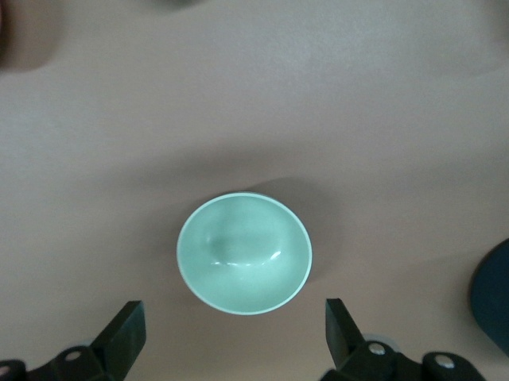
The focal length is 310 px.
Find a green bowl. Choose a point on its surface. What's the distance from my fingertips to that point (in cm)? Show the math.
Where the fingertips would meet: pixel (236, 303), depth ≈ 16.4 cm
Green bowl: pixel (244, 245), depth ≈ 35.8 cm
Forward = object depth - fingertip depth = 35.8 - 16.4 = 19.4 cm
Right of the fingertips ≈ -0.3 cm
Down from the fingertips ≈ 0.3 cm
Total distance = sqrt(forward^2 + right^2 + down^2) = sqrt(19.4^2 + (-0.3)^2 + 0.3^2) = 19.4 cm
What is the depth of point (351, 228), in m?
0.351
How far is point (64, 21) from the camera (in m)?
0.301
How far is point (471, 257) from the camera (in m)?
0.355
